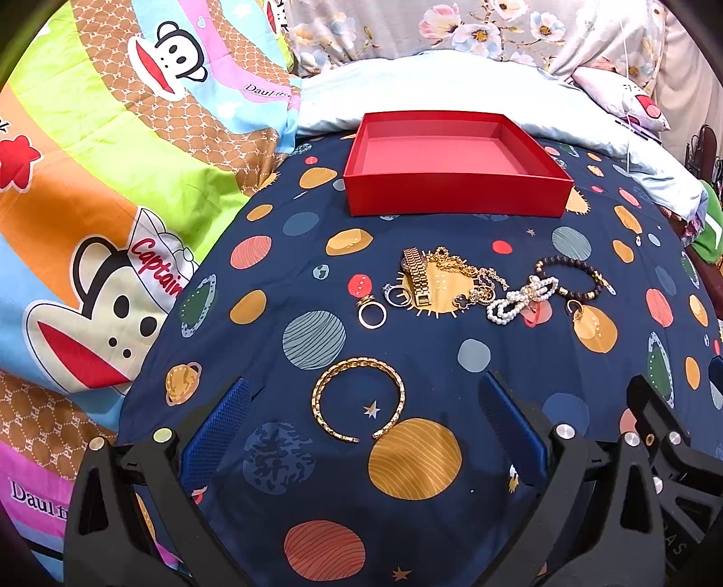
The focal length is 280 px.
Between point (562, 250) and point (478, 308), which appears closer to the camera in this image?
point (478, 308)

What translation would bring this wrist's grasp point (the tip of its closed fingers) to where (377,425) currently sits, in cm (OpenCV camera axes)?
(1.0, 4.7, 2.7)

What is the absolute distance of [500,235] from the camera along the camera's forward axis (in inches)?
9.57

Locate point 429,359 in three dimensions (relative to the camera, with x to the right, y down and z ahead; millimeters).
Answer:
(46, 44, 180)

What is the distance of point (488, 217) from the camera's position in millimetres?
256

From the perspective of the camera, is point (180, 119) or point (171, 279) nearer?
point (171, 279)

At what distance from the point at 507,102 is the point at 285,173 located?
510 mm

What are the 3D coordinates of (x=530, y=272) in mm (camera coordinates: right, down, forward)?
(148, -19, 212)

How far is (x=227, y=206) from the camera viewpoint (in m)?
0.347

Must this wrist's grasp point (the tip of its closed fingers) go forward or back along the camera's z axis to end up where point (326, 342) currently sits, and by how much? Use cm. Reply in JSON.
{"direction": "forward", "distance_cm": 6.8}

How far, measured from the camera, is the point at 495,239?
24.1 cm

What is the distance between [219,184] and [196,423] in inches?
13.61

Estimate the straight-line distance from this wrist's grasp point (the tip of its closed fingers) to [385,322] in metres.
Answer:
0.076

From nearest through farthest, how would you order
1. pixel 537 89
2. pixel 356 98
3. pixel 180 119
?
pixel 180 119 < pixel 356 98 < pixel 537 89

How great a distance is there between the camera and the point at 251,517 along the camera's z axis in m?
0.120

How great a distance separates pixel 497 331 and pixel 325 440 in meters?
0.140

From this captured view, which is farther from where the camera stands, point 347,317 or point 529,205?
point 529,205

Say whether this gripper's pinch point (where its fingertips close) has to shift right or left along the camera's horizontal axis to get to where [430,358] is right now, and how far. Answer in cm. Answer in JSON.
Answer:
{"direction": "right", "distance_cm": 4.7}

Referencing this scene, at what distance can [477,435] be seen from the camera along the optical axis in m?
0.142

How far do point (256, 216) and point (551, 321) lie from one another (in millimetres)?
333

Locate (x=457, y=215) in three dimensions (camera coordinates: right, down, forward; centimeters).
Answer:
(9.8, -8.0, 26.5)

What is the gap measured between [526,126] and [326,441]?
0.564 metres

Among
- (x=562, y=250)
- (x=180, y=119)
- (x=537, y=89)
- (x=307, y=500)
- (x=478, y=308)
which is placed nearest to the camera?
(x=307, y=500)

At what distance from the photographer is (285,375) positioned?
18.6 centimetres

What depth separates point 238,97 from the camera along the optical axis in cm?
42.7

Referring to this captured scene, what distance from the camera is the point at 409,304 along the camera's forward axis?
21.0 centimetres

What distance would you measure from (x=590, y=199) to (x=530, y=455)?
374 mm
